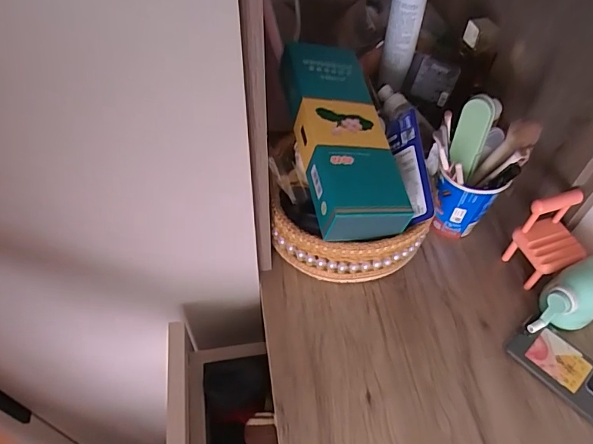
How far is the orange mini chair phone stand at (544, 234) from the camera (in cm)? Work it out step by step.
Edges: (579, 188), (525, 289)
Real span ≈ 15.1 cm
Apparent span = √((579 - 525)² + (289 - 188)²) = 115 px
Focal length ≈ 450 px
Depth = focal length × real span / apparent span = 450 × 15.1 / 115 = 59.1 cm
